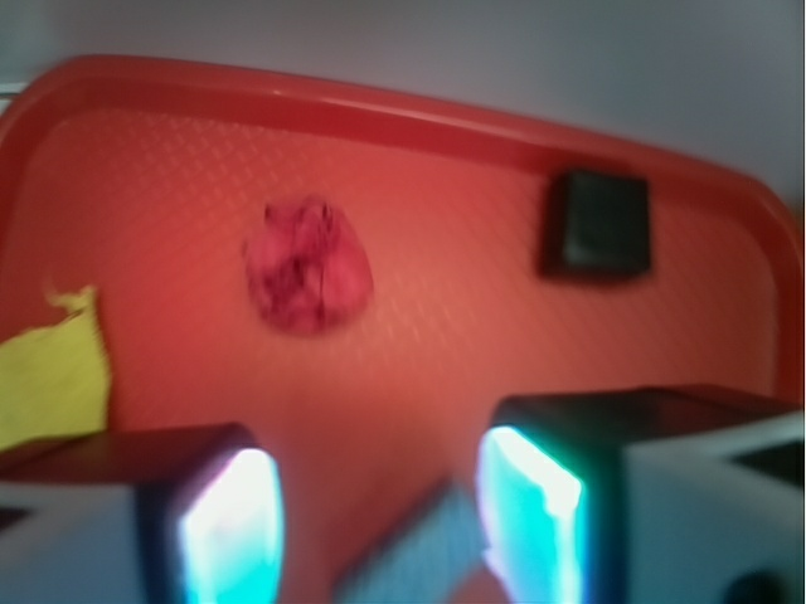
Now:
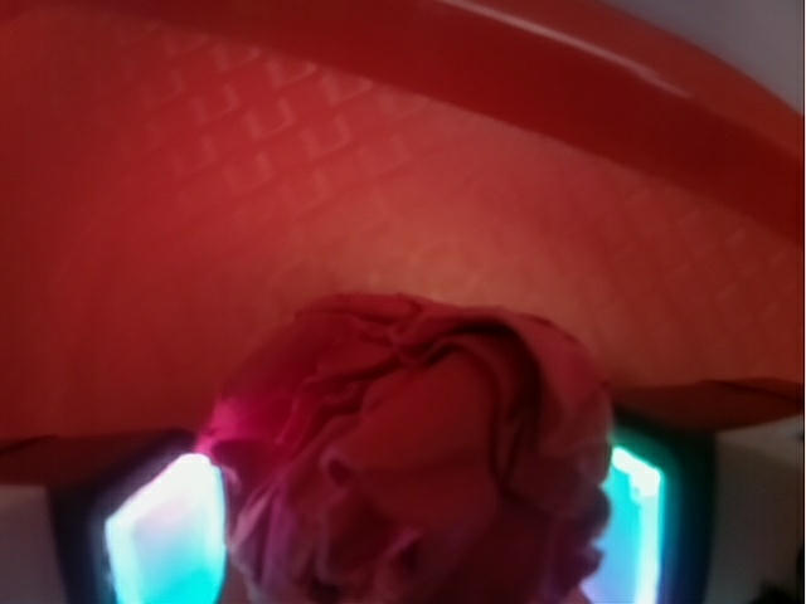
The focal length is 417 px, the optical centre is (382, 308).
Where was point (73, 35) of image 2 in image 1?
[123, 121]
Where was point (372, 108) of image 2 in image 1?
[268, 138]
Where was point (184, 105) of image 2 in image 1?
[185, 148]
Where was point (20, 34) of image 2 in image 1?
[92, 121]
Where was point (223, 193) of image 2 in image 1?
[209, 184]
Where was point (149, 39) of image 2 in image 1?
[162, 120]
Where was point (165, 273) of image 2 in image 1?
[188, 221]
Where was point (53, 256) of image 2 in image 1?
[135, 221]
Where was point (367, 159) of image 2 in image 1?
[269, 160]
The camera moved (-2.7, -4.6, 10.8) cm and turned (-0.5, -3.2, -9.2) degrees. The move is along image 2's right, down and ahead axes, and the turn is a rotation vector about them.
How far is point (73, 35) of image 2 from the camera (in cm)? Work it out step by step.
Same point in image 1: (123, 121)
Lens distortion: too large to triangulate
Estimated depth ≈ 8.3 cm
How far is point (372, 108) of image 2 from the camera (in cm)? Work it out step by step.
Same point in image 1: (268, 138)
Lens distortion: small
Corrected for the turn = (268, 138) rotated by (0.5, 3.2, 9.2) degrees = (321, 122)
Disparity in x = 321 - 372 = -51 px
Pixels from centre = 321 - 382 = -61 px
Depth = (focal length · move right - pixels from centre · move ahead) / disparity = (417 · (-2.7) - (-61) · 10.8) / (-51) = (-1125.9 - (-658.8)) / (-51) = -467.1 / (-51) = 9.2 cm
